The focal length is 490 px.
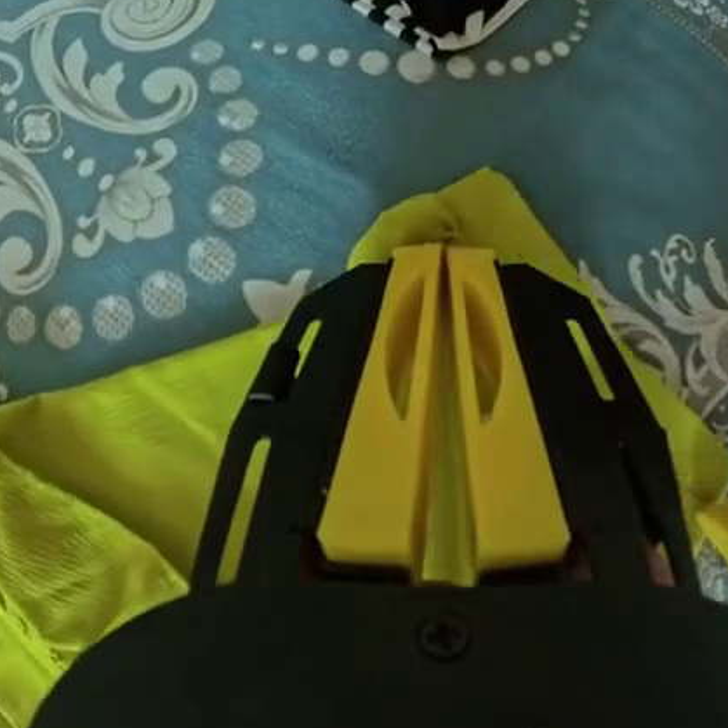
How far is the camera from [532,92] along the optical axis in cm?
26.5

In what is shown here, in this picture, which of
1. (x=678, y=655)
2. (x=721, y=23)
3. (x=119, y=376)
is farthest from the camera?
(x=721, y=23)

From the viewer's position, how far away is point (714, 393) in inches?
10.02

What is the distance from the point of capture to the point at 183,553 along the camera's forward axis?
0.220 meters

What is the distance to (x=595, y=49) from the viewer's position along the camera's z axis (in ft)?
0.888

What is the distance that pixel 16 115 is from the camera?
24.6 centimetres

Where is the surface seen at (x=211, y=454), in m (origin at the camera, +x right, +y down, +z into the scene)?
(-0.072, 0.043, 0.228)

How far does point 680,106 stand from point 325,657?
38.5 cm

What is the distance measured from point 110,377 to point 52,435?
0.137 ft

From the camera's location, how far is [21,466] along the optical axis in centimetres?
20.7

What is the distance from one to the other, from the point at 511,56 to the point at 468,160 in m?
0.091

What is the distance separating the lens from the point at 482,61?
265 mm

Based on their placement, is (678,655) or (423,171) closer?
(678,655)

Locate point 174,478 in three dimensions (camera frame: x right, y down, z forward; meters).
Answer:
(-0.090, 0.056, 0.225)

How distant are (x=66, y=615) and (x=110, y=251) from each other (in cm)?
18.9

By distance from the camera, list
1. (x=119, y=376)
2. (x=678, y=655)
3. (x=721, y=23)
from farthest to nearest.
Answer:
(x=721, y=23) > (x=119, y=376) > (x=678, y=655)

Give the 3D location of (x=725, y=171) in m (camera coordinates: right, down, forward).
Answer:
(0.259, -0.131, 0.268)

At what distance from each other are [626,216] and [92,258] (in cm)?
31.3

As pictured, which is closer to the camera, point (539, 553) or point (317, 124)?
point (539, 553)

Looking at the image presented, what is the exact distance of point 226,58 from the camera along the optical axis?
0.841 ft

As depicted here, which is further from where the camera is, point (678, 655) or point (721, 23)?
point (721, 23)

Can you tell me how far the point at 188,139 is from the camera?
251 mm

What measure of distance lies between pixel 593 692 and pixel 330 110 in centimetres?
28.4
